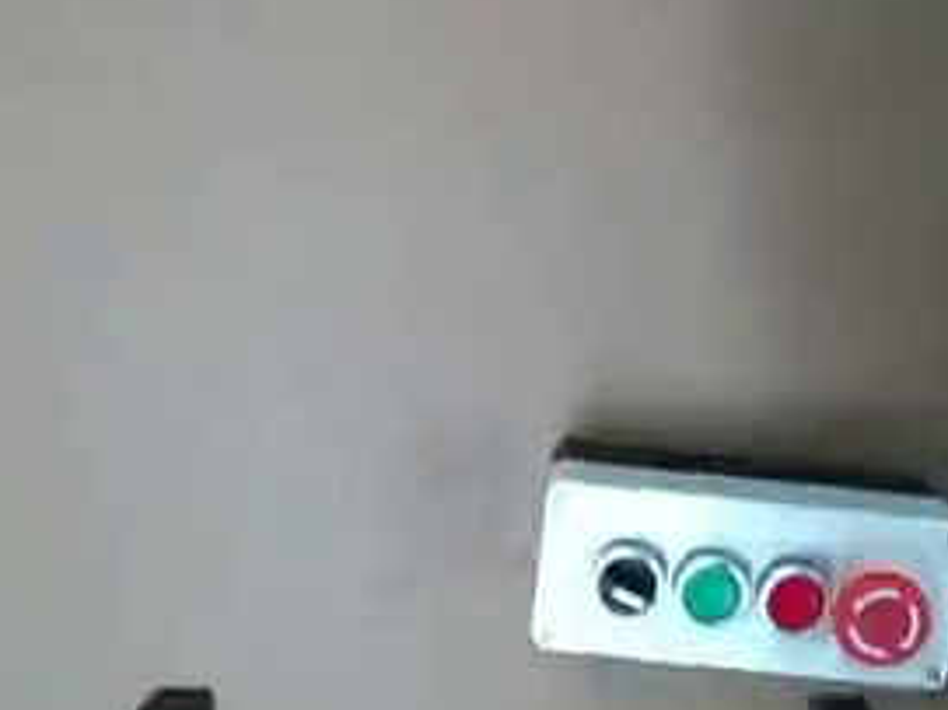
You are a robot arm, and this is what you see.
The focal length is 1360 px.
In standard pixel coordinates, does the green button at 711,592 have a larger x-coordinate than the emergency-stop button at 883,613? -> no
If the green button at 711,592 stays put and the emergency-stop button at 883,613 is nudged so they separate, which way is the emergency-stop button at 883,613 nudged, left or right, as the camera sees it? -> right
